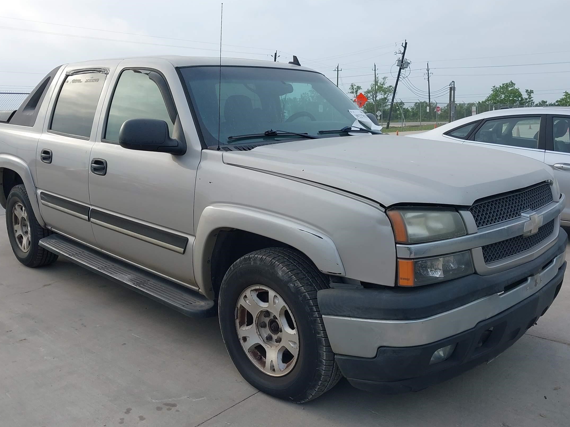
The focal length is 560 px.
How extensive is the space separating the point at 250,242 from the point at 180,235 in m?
0.43

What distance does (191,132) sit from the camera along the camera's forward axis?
11.0ft

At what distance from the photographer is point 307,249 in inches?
103

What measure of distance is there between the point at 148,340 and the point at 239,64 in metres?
2.02

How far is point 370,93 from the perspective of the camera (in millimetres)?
72349

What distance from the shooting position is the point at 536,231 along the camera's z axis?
2.92 meters

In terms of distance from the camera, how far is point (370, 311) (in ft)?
8.04

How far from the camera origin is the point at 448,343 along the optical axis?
2.49 m

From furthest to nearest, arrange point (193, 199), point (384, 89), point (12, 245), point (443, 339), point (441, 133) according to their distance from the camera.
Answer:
point (384, 89), point (441, 133), point (12, 245), point (193, 199), point (443, 339)

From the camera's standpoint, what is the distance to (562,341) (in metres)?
3.77

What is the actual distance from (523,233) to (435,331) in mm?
757

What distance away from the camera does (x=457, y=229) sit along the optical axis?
2.52 metres

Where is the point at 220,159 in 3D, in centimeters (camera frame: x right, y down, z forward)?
(-36, -30, 316)

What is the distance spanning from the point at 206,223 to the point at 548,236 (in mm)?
1906

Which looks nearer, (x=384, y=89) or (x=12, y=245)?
(x=12, y=245)

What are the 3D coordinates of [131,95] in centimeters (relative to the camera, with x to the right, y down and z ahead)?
(-107, -82, 390)

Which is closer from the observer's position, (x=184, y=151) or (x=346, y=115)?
(x=184, y=151)

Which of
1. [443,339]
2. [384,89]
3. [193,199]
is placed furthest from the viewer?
[384,89]

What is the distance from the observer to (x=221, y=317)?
10.4 feet

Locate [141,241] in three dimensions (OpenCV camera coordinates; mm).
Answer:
(-949, 186, 3687)

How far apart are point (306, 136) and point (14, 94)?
17.8 metres

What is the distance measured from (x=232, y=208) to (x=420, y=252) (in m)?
1.06

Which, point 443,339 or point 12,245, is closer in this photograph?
point 443,339
